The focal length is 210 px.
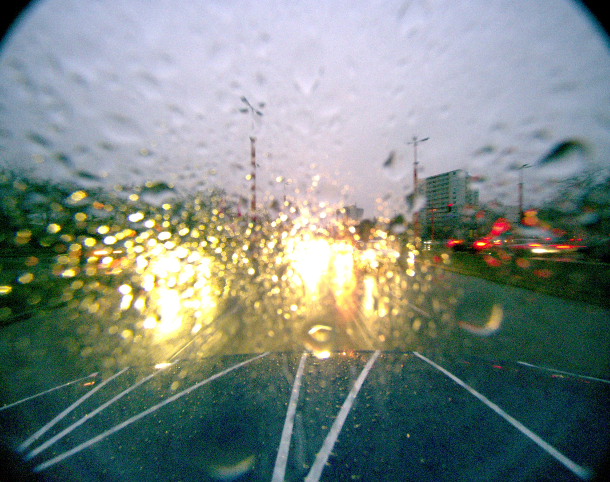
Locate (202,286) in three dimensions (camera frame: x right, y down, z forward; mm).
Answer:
(-4661, 1944, 9665)

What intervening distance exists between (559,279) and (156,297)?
14.0 m

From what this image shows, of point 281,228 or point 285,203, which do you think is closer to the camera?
point 285,203

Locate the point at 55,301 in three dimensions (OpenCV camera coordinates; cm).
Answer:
(-709, 164, 606)

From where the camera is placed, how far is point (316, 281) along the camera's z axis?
8.79m

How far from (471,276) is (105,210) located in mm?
60118

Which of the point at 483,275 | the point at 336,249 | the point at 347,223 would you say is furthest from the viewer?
the point at 347,223

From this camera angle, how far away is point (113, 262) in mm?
17054

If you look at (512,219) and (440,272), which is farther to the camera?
(512,219)

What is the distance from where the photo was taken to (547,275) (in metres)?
8.67

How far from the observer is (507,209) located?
30.8 meters

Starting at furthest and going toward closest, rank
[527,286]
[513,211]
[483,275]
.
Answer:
[513,211] → [483,275] → [527,286]

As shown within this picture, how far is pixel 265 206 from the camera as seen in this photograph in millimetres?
74193

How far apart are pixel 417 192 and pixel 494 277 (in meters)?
18.4

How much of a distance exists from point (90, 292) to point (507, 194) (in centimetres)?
4386

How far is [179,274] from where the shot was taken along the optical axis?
9.11 metres

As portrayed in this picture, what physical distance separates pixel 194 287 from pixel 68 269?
1066 cm

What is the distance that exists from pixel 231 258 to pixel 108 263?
9134 millimetres

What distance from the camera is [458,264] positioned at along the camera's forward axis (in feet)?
37.1

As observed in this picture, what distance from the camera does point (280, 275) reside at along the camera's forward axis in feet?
34.5

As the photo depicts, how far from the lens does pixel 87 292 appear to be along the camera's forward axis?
710 centimetres

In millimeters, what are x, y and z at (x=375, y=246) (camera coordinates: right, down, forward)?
(3767, 147, 11595)

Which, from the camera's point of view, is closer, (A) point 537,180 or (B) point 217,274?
(B) point 217,274
